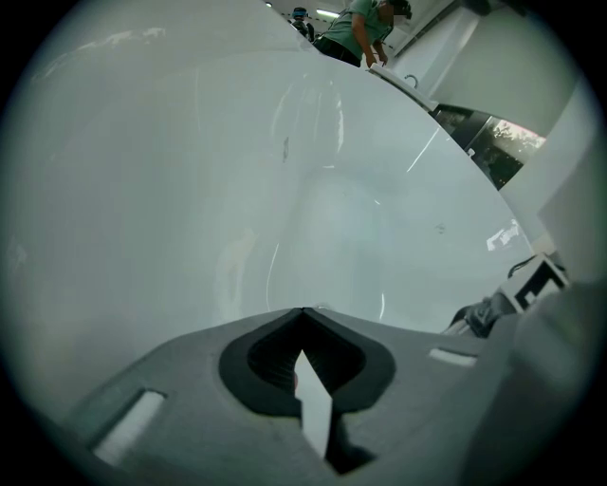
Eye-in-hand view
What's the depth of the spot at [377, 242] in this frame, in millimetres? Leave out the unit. 486
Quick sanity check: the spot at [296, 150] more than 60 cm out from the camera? No
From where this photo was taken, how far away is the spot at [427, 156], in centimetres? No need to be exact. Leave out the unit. 44
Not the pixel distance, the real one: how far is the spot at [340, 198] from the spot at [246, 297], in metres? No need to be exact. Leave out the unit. 0.50
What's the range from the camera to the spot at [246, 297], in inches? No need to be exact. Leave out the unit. 10
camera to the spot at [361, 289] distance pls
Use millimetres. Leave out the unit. 386
